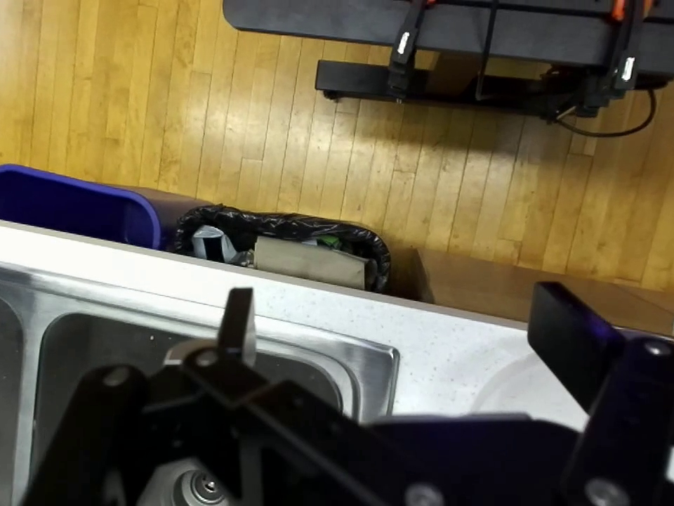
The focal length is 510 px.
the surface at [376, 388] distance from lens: 52 cm
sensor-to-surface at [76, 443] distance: 9 cm
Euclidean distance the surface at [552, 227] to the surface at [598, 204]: 11 cm
